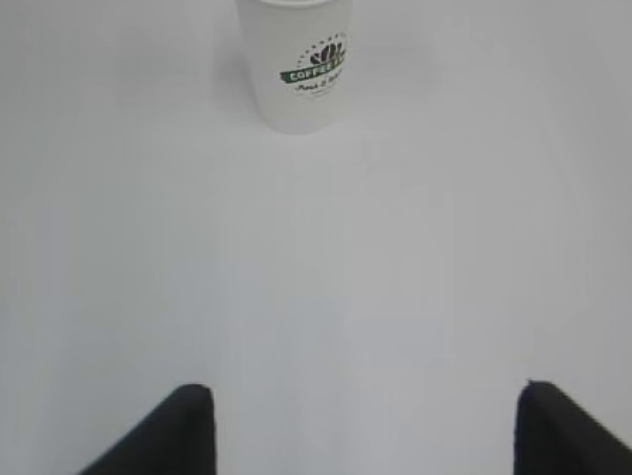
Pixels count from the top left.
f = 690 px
> Depth estimate for pixel (345, 187), please. Round it.
0.46 metres
> Taking depth into account, what's the distance between the paper cup at (296, 33) and pixel (180, 236)? Round it.
0.14 metres
